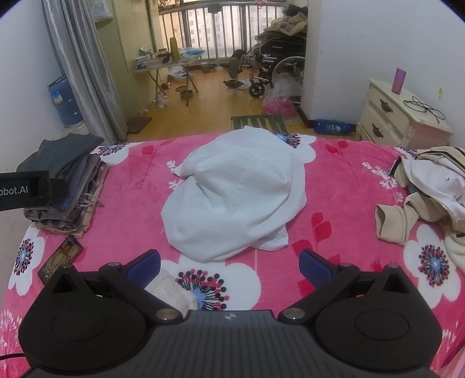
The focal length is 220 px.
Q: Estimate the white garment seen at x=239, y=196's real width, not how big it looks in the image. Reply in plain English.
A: The real-world width of the white garment seen at x=239, y=196 is close to 32.2 cm.
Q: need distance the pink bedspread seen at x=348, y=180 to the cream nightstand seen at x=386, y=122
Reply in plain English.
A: The distance of the pink bedspread seen at x=348, y=180 from the cream nightstand seen at x=386, y=122 is about 80.0 cm.
